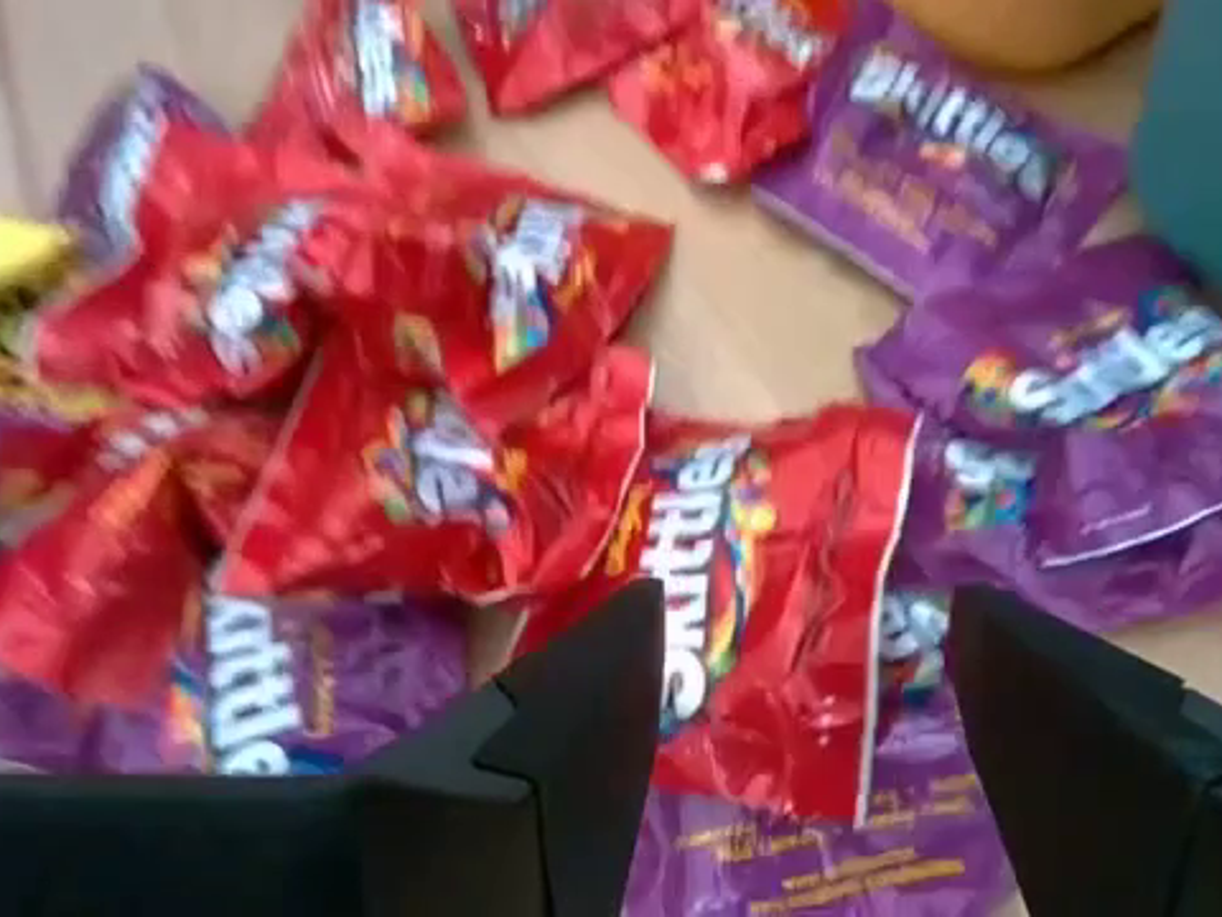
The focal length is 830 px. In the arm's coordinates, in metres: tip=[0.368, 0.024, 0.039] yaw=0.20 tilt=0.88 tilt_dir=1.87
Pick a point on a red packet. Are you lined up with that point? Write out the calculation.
Red packet: pixel (759, 599)
Where the gripper would land, going straight down: (820, 646)
Gap right in the picture ≈ -0.009 m
Gap up in the picture ≈ 0.009 m
Picture right, in the arm's axes = (cos(yaw), sin(yaw)) = (cos(0.20), sin(0.20)) = (0.980, 0.199)
Picture up, in the arm's axes = (-sin(yaw), cos(yaw)) = (-0.199, 0.980)
Move = gap right * picture right + gap up * picture up = -0.009 * (0.980, 0.199) + 0.009 * (-0.199, 0.980) = (-0.011, 0.007) m
Goal = tip + move = (0.368, 0.024) + (-0.011, 0.007) = (0.357, 0.031) m
Length of the move = sqrt((-0.011)^2 + 0.007^2) = 0.013 m
Lined up (within 0.02 m)? 0.013 < 0.02, so yes
